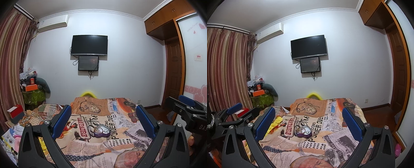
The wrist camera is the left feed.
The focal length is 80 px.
1. Do you know how wide the smaller screen at (88, 63) is?
16.0 inches
